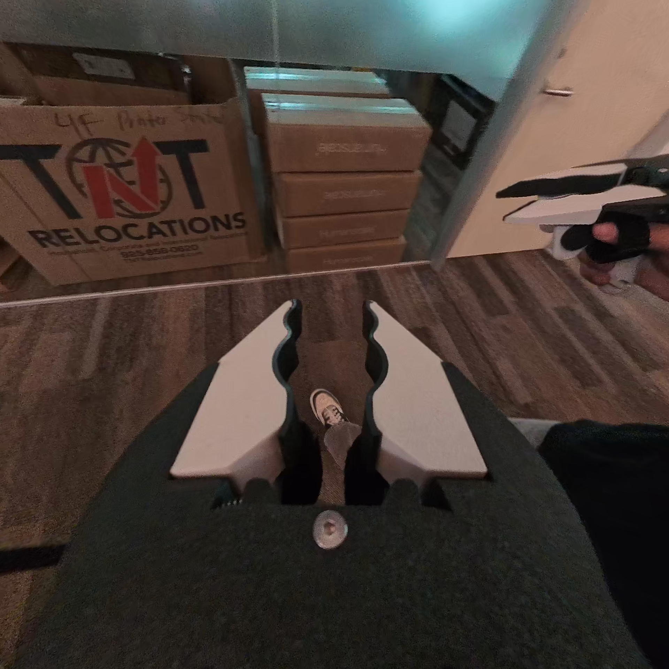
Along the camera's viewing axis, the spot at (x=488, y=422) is seven centimetres out.
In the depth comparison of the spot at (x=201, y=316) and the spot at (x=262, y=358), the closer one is the spot at (x=262, y=358).
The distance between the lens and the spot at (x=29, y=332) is one hundred twenty-eight centimetres.
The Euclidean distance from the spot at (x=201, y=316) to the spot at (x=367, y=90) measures one hundred forty centimetres.
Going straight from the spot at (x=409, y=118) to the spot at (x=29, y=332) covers one hundred ninety-seven centimetres.
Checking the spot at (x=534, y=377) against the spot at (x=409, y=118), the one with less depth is the spot at (x=409, y=118).
